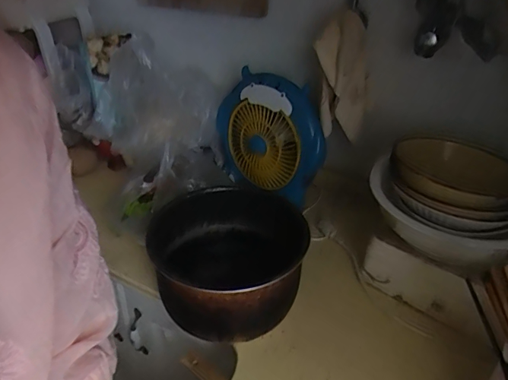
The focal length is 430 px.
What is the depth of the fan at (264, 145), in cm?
84.6
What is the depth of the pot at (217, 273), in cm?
66.6
